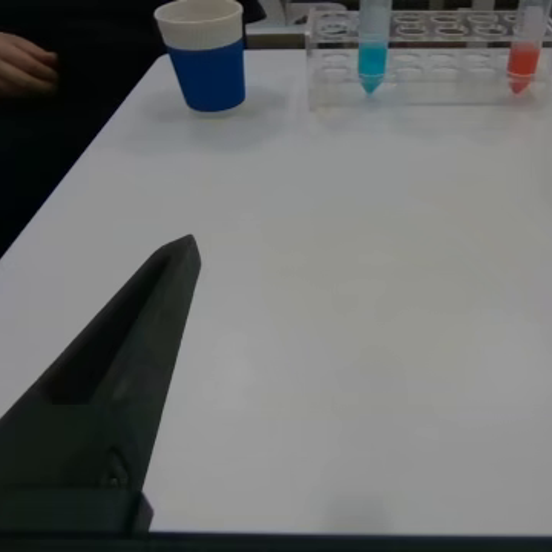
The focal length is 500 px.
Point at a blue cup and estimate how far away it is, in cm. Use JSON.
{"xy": [203, 63], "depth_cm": 44.3}
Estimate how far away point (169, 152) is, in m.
0.439
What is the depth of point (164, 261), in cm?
11.2
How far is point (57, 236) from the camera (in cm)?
35.7
